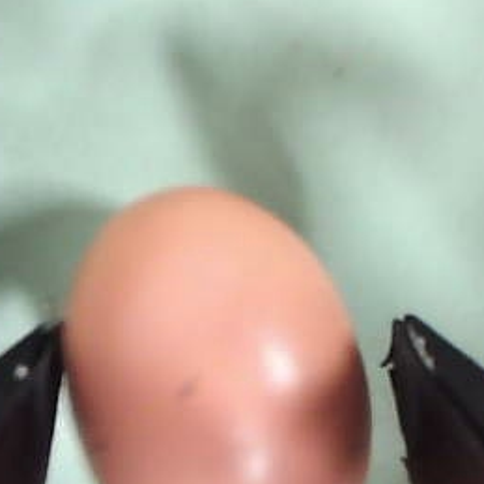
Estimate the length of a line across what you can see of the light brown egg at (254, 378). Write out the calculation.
True size ≈ 3.6 cm
Edge pixels: (81, 428), (358, 349)
Size in the image = √((358 − 81)² + (428 − 349)²) = 288 px
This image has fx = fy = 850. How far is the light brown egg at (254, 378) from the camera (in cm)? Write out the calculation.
Depth = focal length × true size ÷ size in the image = 850 × 3.6 ÷ 288 = 10.6 cm
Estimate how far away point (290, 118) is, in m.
0.141
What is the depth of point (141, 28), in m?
0.123
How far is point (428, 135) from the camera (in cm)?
13.0
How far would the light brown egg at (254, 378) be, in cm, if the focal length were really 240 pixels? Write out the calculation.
Depth = focal length × true size ÷ size in the image = 240 × 3.6 ÷ 288 = 3.0 cm
